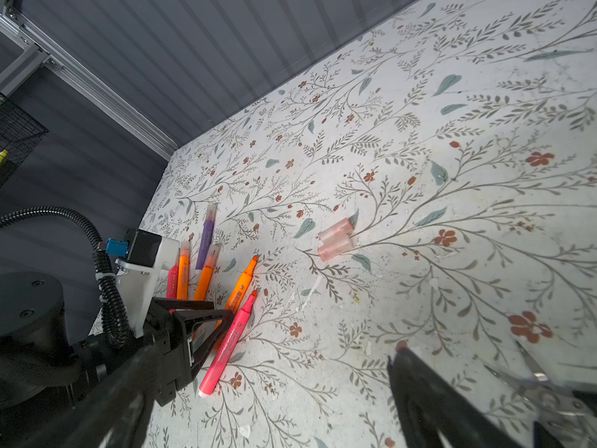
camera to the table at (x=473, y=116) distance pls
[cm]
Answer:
That's 26.6 centimetres.
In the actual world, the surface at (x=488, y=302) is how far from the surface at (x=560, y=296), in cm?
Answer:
Just about 3.7 centimetres.
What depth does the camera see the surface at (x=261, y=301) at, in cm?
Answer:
I'd say 30.6 centimetres.
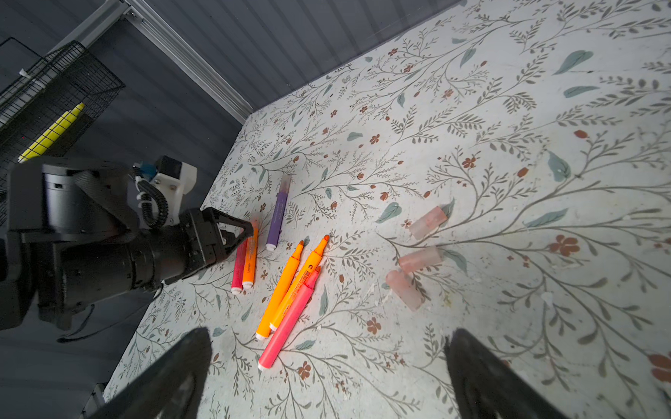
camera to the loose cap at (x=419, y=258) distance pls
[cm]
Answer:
That's 23.4 centimetres.
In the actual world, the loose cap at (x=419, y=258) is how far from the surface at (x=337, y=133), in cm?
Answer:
Just about 27.2 centimetres.
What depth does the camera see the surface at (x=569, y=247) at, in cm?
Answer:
I'd say 18.6 centimetres.
